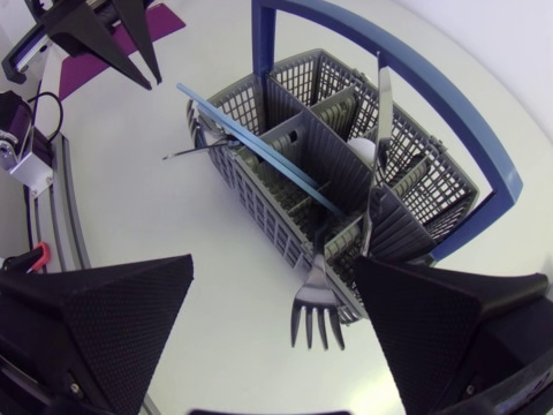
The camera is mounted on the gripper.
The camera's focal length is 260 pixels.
**So how far away from us is pixel x=294, y=247 in this picture? Answer in a sentence.**
In camera coordinates, pixel x=294, y=247 has a depth of 198 millimeters.

**Depth-wise, pixel x=292, y=167 or pixel x=86, y=151: which comes first? Answer in a sentence.**
Of pixel x=292, y=167 and pixel x=86, y=151, the one in front from the camera's view is pixel x=292, y=167.

**how much further is pixel x=115, y=148 than pixel x=267, y=201 from the cam
Answer in a sentence.**
Compared with pixel x=267, y=201, pixel x=115, y=148 is farther from the lens by 164 millimeters.

**Report the depth value at pixel x=235, y=309. Answer in a sentence.**
The depth of pixel x=235, y=309 is 264 millimeters.

**More than 45 millimeters between the camera and pixel x=398, y=340?**
Yes.

